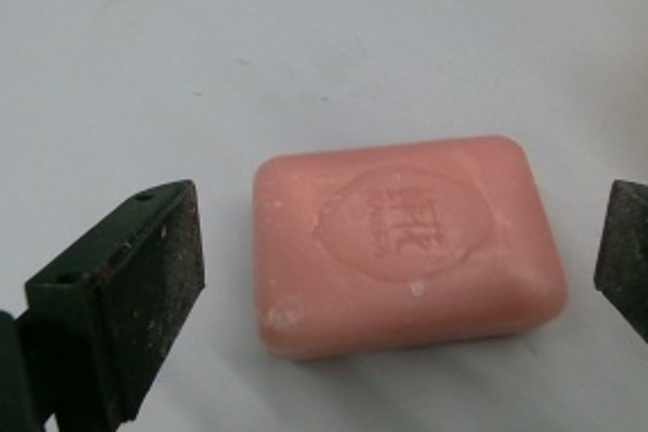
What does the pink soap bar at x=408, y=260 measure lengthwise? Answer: About 0.073 metres.
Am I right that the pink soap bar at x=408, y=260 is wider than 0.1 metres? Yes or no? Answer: No.
